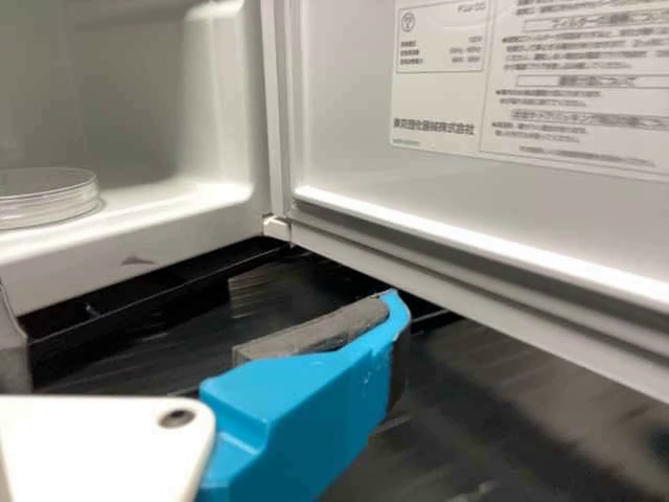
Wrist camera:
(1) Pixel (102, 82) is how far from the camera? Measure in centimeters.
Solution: Roughly 48.2 centimeters.
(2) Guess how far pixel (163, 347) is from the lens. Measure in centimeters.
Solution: About 29.5 centimeters.
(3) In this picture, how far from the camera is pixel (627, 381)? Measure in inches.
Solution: It's about 7.3 inches away.
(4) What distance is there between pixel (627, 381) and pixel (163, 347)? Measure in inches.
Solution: approx 9.7 inches
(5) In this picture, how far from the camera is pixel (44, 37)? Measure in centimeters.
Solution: 48.2 centimeters, roughly.
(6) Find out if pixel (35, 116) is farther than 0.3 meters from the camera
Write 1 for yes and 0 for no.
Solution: 1
